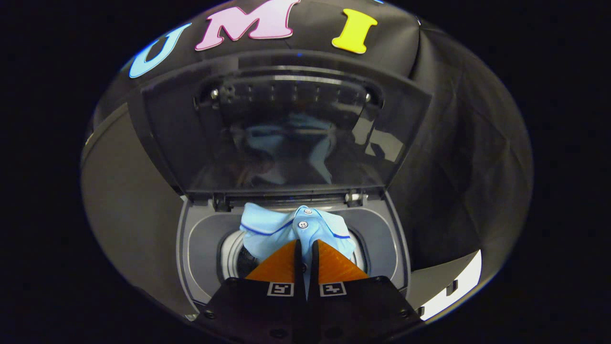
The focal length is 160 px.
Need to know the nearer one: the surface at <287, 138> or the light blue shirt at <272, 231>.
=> The light blue shirt at <272, 231>
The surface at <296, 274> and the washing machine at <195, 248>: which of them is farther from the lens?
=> The washing machine at <195, 248>
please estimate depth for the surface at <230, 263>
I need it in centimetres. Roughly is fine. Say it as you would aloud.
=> Twenty-four centimetres
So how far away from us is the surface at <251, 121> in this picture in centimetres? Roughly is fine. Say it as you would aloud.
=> Sixteen centimetres
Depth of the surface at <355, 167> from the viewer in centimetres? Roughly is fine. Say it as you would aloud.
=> Twenty-five centimetres
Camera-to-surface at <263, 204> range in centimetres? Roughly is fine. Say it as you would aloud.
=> Twenty-six centimetres
